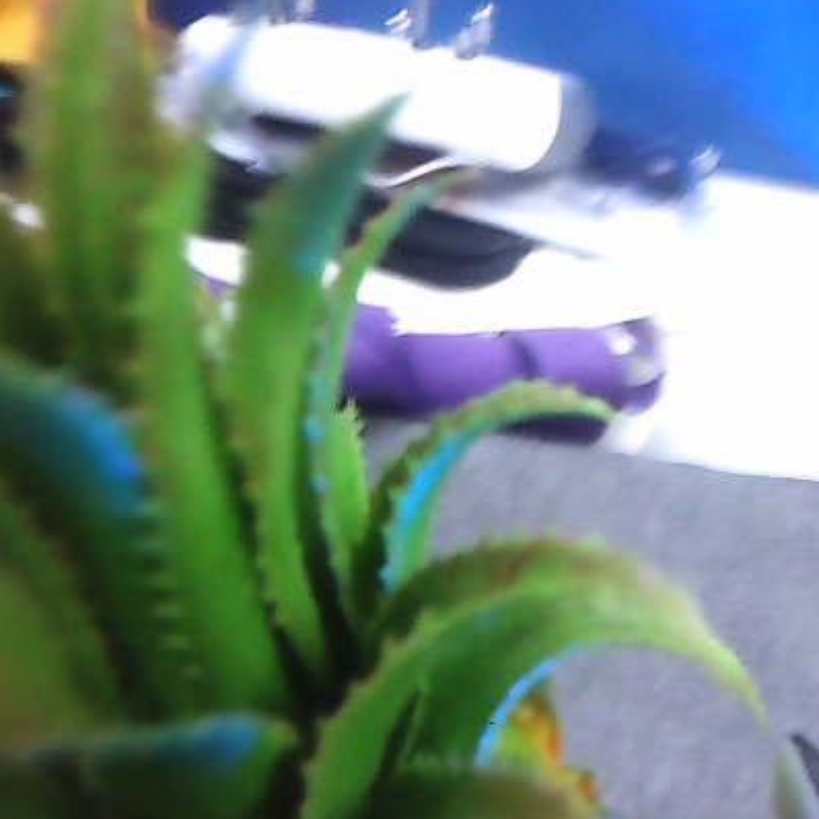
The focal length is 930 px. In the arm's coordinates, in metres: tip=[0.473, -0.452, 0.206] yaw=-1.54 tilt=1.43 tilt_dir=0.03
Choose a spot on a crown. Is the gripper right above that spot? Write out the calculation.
Crown: pixel (245, 558)
Going straight down, the gripper lands at: (415, 747)
Gap right in the image ≈ -0.014 m
Gap up in the image ≈ 0.001 m
Image right, in the arm's axes = (cos(yaw), sin(yaw)) = (cos(-1.54), sin(-1.54)) = (0.031, -1.000)
Image up, in the arm's axes = (-sin(yaw), cos(yaw)) = (1.000, 0.031)
Move = gap right * image right + gap up * image up = -0.014 * (0.031, -1.000) + 0.001 * (1.000, 0.031) = (0.001, 0.014) m
Goal = tip + move = (0.473, -0.452) + (0.001, 0.014) = (0.474, -0.438) m
Length of the move = sqrt(0.001^2 + 0.014^2) = 0.014 m
Lined up (within 0.02 m)? 0.014 < 0.02, so yes
